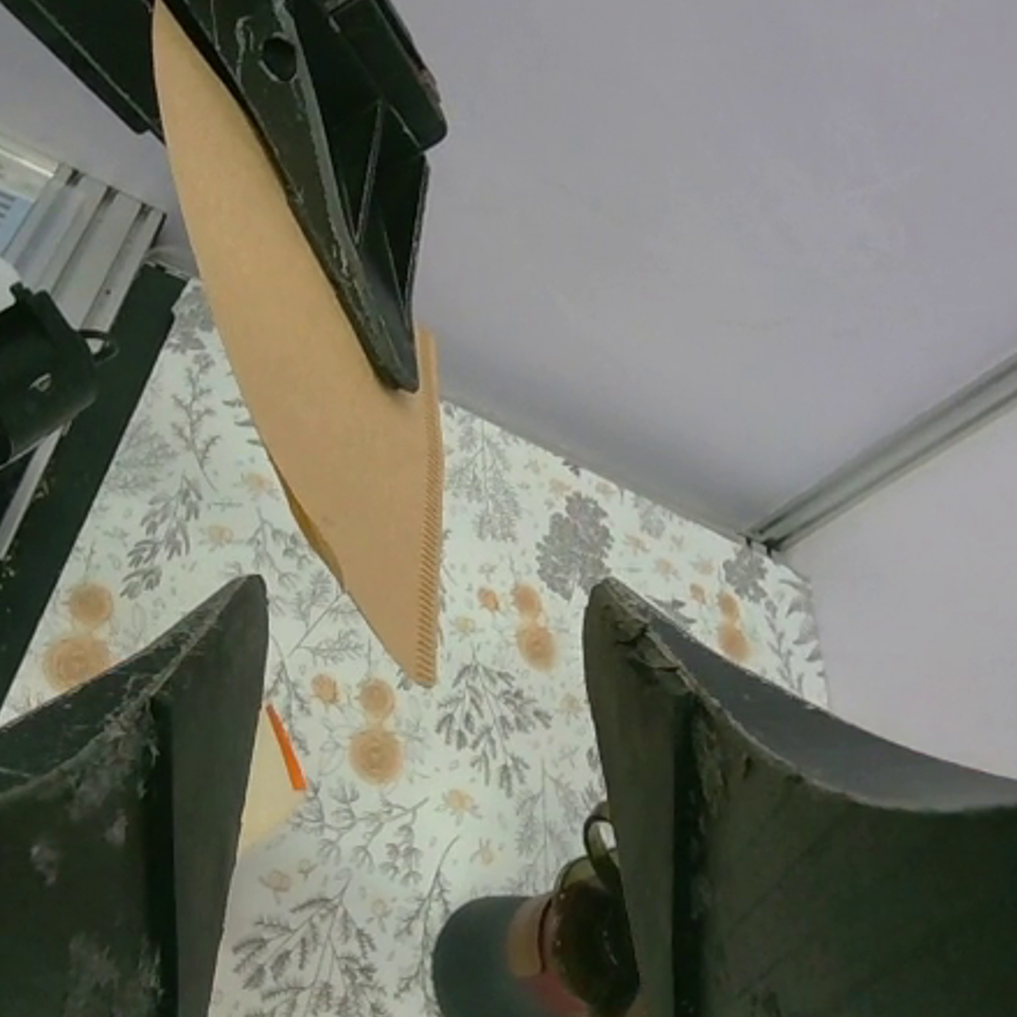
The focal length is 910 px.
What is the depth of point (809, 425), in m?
0.908
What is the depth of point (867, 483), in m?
0.931
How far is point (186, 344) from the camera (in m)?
0.718
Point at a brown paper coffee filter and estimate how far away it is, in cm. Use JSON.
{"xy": [355, 445], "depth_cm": 20.3}
